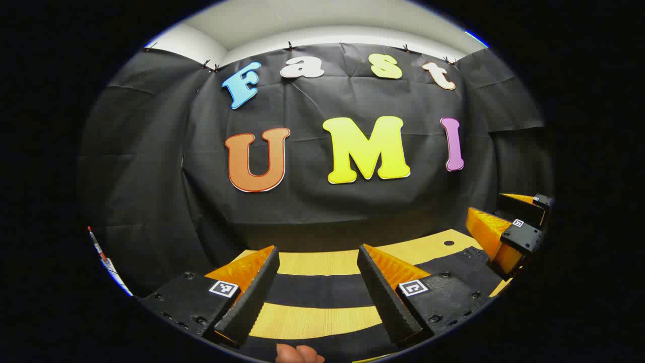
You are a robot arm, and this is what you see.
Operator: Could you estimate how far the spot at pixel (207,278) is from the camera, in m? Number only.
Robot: 0.062
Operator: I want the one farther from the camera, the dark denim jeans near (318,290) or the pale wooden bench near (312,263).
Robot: pale wooden bench
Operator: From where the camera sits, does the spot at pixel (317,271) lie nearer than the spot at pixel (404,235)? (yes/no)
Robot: yes
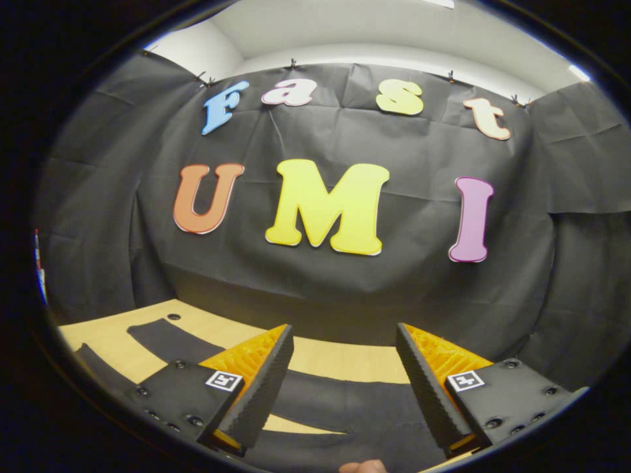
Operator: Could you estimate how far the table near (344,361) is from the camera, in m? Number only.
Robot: 0.509
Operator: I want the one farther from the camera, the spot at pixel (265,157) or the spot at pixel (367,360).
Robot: spot at pixel (265,157)
